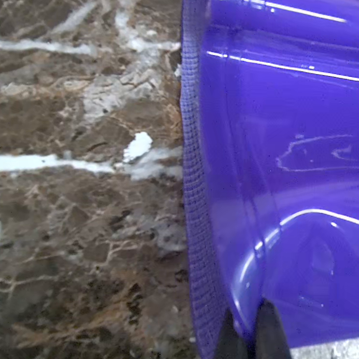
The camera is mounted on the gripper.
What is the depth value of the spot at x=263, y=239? 8.4cm
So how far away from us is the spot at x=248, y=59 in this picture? 12.6cm
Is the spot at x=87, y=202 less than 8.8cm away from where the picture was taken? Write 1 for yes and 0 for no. 0
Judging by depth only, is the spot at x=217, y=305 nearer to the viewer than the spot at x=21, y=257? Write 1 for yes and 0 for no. 1
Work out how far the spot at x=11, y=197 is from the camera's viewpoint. 12.2cm
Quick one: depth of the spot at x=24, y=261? 11.9cm
